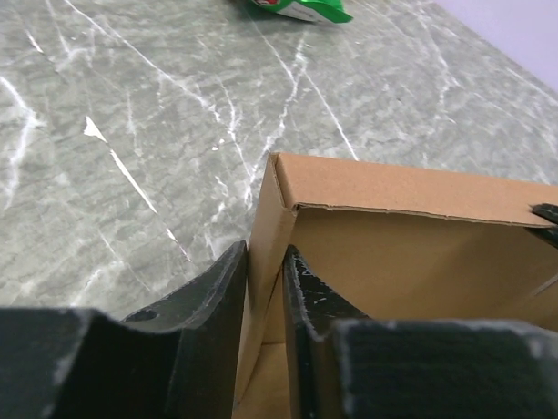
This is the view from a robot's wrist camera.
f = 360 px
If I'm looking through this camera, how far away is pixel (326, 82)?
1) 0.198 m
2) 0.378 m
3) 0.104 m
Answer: 2
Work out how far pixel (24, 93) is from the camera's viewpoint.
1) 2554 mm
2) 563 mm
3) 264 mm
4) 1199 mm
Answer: 3
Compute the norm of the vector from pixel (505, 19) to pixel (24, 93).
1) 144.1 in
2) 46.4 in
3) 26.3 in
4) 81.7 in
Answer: 3
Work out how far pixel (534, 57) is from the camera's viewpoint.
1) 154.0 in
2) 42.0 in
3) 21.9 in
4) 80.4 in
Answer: 3
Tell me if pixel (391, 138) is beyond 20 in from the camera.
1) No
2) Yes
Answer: 1
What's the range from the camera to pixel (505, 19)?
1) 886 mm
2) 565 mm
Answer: 2
